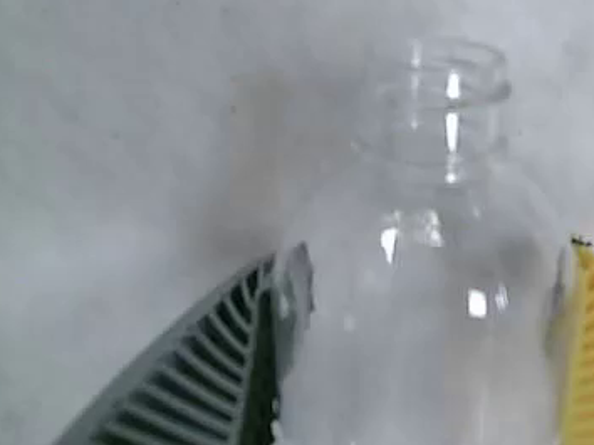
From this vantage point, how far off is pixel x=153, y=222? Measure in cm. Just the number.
13.5

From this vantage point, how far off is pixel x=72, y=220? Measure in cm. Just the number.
13.8

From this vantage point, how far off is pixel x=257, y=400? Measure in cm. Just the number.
10.5

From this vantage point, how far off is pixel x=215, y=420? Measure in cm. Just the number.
9.6

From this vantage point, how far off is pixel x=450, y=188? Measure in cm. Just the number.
12.1

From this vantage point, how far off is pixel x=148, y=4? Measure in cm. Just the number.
12.2

